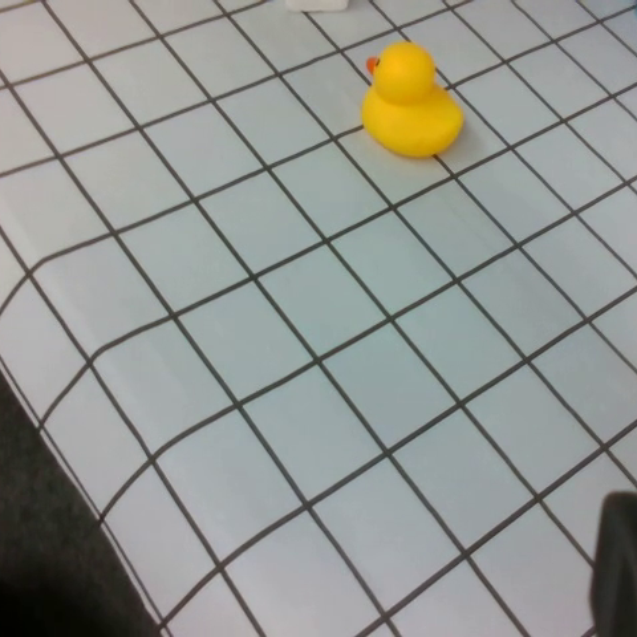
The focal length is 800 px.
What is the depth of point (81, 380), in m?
0.311
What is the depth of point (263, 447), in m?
0.308
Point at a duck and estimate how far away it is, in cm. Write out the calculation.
Location: (410, 113)
Edge pixels: (378, 57), (433, 154)
Span in the image = √((433 - 378)² + (154 - 57)²) = 112 px
Physical span ≈ 5.2 cm
Distance from the camera = focal length × physical span / span in the image = 800 × 5.2 / 112 = 37.1 cm
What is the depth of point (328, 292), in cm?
34.8
